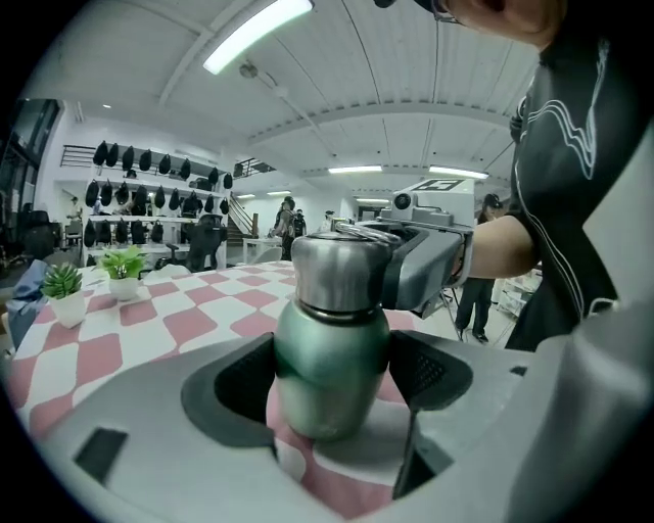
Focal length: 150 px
> How far away from the viewer does the surface at column 304, row 128 sit (cm)? No need to be exact. Answer in a sentence.
From the lens, the surface at column 304, row 128 is about 207 centimetres away.
> which one is more distant the surface at column 199, row 331 or the surface at column 224, row 194
Answer in a sentence.
When the surface at column 199, row 331 and the surface at column 224, row 194 are compared by camera distance, the farther is the surface at column 224, row 194.
> Locate the green bottle with one point.
column 333, row 368
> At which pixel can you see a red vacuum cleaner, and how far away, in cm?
This photo doesn't show any red vacuum cleaner.
